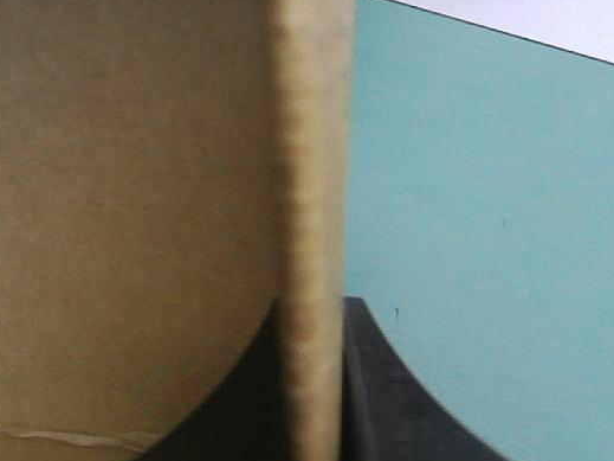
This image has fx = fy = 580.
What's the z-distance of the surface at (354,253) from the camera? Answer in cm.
36.7 cm
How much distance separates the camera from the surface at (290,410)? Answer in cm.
8.1 cm
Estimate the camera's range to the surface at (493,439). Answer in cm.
33.2 cm
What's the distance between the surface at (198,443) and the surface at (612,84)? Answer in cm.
41.4 cm
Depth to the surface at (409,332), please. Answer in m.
0.351 m
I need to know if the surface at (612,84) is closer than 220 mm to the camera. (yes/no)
no
